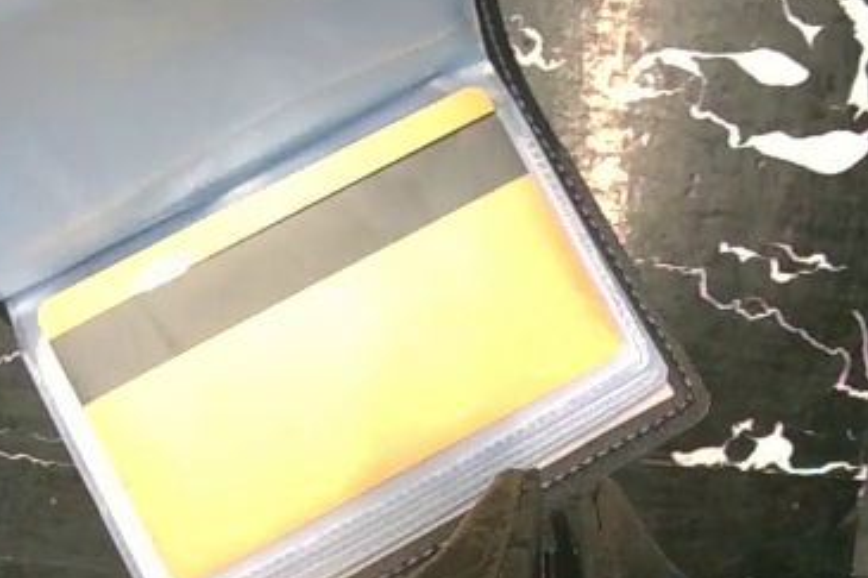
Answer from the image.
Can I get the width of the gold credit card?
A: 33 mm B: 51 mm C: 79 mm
B

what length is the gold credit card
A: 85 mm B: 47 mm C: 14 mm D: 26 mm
A

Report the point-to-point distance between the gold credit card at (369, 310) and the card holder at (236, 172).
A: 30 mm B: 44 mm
A

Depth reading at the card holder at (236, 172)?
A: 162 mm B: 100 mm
A

